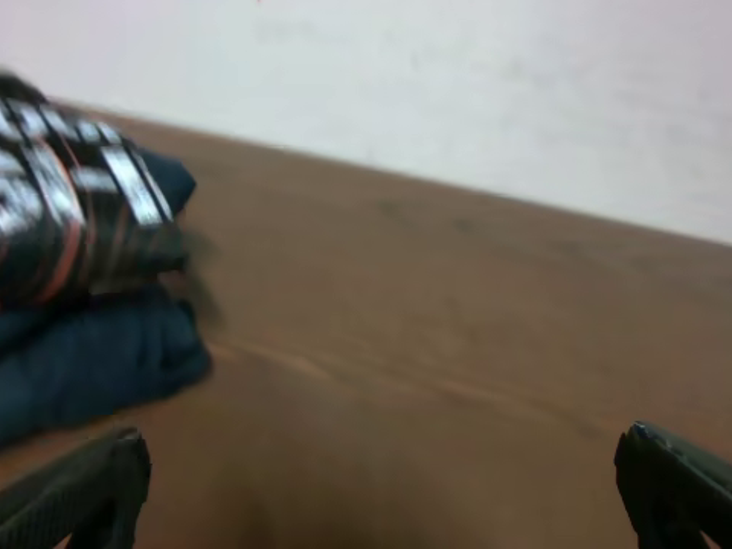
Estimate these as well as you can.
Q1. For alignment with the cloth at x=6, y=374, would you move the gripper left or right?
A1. From what I can see, left.

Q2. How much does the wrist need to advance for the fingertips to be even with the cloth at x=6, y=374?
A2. Roughly 0.106 m ahead of the tips.

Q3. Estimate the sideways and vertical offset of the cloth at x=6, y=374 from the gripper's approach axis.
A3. Shift 0.168 m to the left and 0.064 m down.

